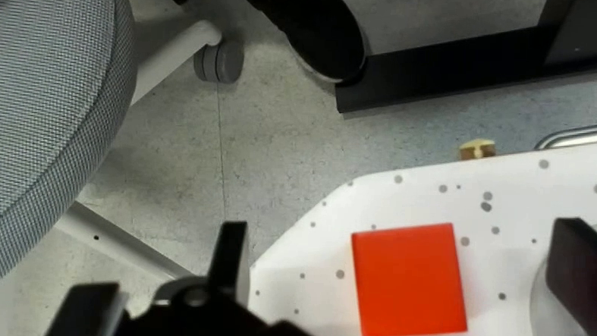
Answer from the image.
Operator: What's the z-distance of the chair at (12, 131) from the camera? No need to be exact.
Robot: 36 cm
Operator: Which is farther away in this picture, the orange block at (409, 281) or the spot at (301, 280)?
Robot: the spot at (301, 280)
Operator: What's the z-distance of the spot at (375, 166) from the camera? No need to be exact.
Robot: 75 cm
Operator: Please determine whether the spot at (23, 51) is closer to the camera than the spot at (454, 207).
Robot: no
